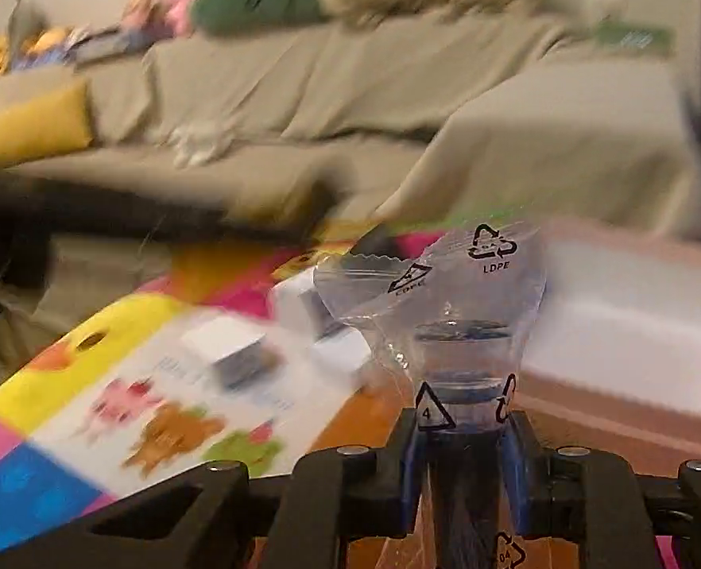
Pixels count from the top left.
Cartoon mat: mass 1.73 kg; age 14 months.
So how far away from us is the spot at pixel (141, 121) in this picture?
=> about 1585 millimeters
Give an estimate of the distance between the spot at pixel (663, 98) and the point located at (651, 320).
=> about 332 millimeters
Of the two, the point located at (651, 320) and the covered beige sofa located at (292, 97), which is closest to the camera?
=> the point located at (651, 320)
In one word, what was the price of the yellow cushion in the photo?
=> Unknown.
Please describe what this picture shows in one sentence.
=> The picture shows a black gripper holding a clear plastic bag with recycling symbols and a dark object inside, above a colorful mat with cartoon figures, with a beige fabric-covered sofa in the background.
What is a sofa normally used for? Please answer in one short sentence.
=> A sofa is normally used for sitting or reclining.
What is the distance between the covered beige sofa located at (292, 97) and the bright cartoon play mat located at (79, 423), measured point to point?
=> about 1098 millimeters
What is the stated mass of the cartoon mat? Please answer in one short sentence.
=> The stated mass of the cartoon mat is 1.73 kg.
